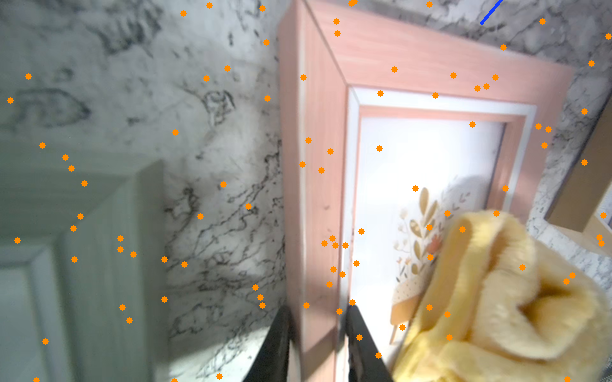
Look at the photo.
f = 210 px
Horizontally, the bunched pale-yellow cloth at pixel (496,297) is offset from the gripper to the right.
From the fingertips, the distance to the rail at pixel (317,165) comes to 0.067 m.
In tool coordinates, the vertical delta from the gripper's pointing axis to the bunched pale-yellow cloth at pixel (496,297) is 0.010 m up.
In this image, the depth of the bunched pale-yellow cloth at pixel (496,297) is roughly 0.090 m.
